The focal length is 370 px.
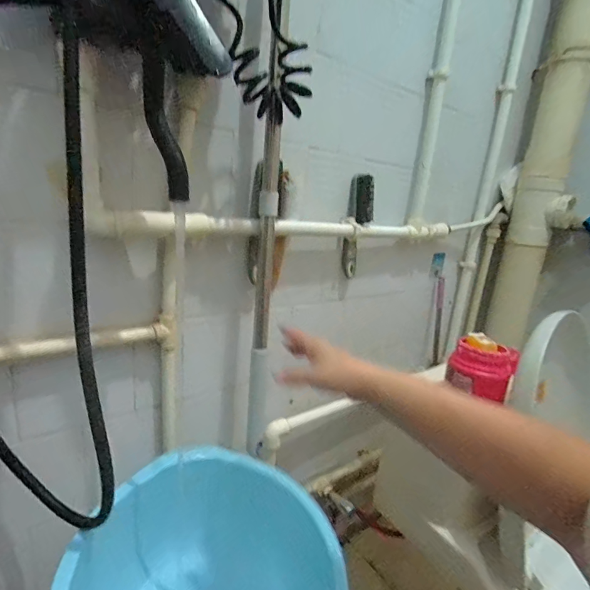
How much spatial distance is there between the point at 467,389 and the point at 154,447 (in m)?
0.542

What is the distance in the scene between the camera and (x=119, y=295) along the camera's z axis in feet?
1.751

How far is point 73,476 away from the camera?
1.779ft

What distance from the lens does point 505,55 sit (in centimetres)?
98.2

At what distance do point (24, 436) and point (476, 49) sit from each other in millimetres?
1403

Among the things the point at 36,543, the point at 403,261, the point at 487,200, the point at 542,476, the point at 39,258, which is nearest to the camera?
the point at 542,476

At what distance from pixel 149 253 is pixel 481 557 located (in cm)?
72.9

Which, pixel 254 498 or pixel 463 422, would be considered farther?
pixel 254 498

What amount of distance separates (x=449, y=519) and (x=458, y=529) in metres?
0.019

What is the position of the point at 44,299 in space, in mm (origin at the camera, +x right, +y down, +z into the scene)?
(-340, 6, 499)

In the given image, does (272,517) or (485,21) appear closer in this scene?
(272,517)

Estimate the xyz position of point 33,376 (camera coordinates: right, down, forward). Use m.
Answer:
(-0.360, 0.112, 0.507)

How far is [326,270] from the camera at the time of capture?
0.781 m

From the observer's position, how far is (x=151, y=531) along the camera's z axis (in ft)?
1.866

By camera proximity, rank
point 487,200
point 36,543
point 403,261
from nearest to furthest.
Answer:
point 36,543 < point 403,261 < point 487,200

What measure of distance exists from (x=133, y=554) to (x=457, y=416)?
522 millimetres

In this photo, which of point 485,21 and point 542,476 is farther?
point 485,21

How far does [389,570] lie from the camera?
0.991 meters

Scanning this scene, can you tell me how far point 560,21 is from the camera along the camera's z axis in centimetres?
97.6

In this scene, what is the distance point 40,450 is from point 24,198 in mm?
342

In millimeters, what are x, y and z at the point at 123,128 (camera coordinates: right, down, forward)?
(-223, -217, 479)

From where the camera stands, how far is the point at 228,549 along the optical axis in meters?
0.592

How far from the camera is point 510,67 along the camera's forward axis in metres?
0.968
